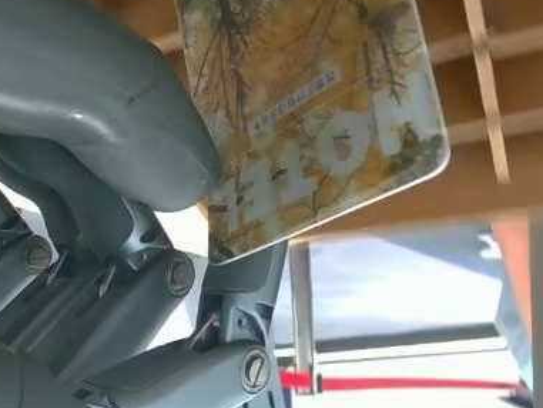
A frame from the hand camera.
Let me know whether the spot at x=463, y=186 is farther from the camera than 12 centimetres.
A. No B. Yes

B. Yes

